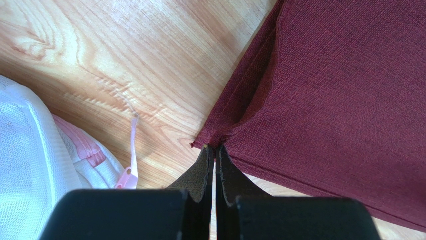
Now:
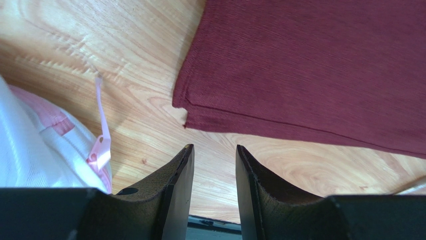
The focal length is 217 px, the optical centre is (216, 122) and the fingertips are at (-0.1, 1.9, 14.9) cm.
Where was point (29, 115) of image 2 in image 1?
[68, 147]
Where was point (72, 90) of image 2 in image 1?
[109, 124]
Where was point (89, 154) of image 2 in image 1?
[115, 185]
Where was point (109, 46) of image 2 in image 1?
[150, 93]
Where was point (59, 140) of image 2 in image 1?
[91, 171]
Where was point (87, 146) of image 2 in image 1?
[115, 177]
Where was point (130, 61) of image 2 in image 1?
[167, 107]
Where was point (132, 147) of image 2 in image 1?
[154, 175]
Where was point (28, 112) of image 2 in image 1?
[67, 144]
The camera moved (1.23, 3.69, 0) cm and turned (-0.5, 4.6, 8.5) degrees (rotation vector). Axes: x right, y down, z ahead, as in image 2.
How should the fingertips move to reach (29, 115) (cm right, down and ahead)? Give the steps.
In image 1: (68, 147)
Lens distortion: small
Without the rotation = (68, 147) rotated by (0.5, -4.6, -8.5) degrees = (47, 171)
Shift in y = 171 − 115 = 56 px
Pixels from centre = 171 − 122 = 49 px
Depth = (focal length × move down − pixels from centre × move ahead) / shift = (217 × 3.69 − 49 × 0) / 56 = (800.73 − 0) / 56 = 800.73 / 56 = 14.3 cm
Right of the camera ≈ -12.5 cm
Down from the camera ≈ -0.4 cm
From the fingertips = (right, down, depth) − fingertips = (-12.5, -0.4, 14.3) − (-0.1, 1.9, 14.9) = (-12.4, -2.3, -0.6) cm
Between the fingers? no
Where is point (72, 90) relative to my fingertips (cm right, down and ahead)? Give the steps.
In image 1: (109, 124)
Lens distortion: small
Without the rotation = (109, 124) rotated by (0.5, -4.6, -8.5) degrees = (88, 140)
Shift in y = 140 − 90 = 50 px
Pixels from centre = 140 − 122 = 18 px
Depth = (focal length × move down − pixels from centre × move ahead) / shift = (217 × 3.69 − 18 × 0) / 50 = (800.73 − 0) / 50 = 800.73 / 50 = 16.0 cm
Right of the camera = (x − centre x) × depth / focal length = (72 − 216) × 16.0 / 217 = -10.6 cm
Down from the camera = (y − centre y) × depth / focal length = (90 − 122) × 16.0 / 217 = -2.4 cm
From the fingertips = (right, down, depth) − fingertips = (-10.6, -2.4, 16.0) − (-0.1, 1.9, 14.9) = (-10.5, -4.3, 1.1) cm
Between the fingers? no
